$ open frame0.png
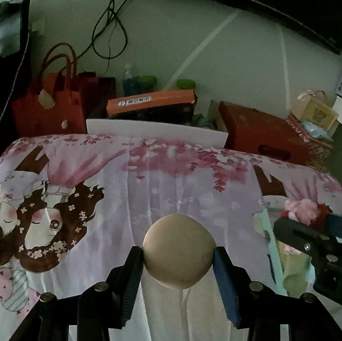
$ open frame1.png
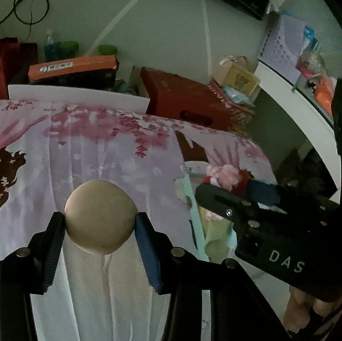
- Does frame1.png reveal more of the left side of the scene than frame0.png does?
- no
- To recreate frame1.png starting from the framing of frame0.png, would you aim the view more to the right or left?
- right
